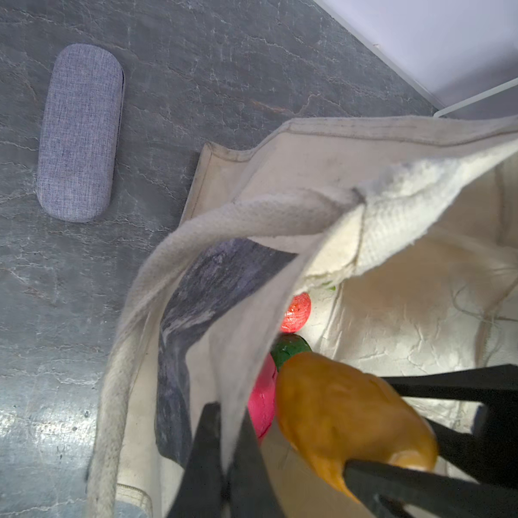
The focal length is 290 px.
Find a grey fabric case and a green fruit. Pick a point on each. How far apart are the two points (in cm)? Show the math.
Grey fabric case: at (82, 115), depth ≈ 26.8 cm
Green fruit: at (292, 344), depth ≈ 28.0 cm
Offset across the image ≈ 28.1 cm
Depth offset = 28.0 - 26.8 = 1.2 cm
Straight-line distance = √(offset across the image² + depth offset²) = √(28.1² + 1.2²) = 28.1 cm
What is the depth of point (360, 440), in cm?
14.1
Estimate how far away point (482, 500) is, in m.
0.106
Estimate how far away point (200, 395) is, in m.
0.095
